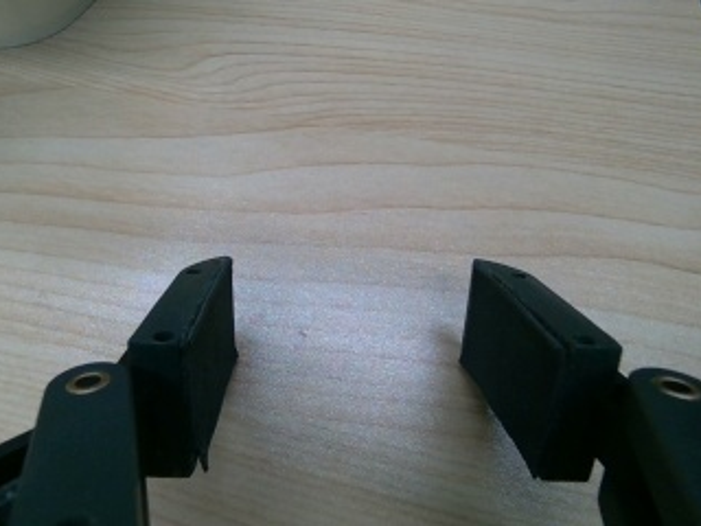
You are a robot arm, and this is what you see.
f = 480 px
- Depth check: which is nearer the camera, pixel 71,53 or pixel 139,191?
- pixel 139,191
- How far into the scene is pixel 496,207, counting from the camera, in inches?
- 5.3 inches
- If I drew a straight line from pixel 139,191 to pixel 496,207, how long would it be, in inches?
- 3.9 inches
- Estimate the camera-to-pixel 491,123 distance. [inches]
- 6.0 inches
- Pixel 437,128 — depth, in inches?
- 5.9 inches
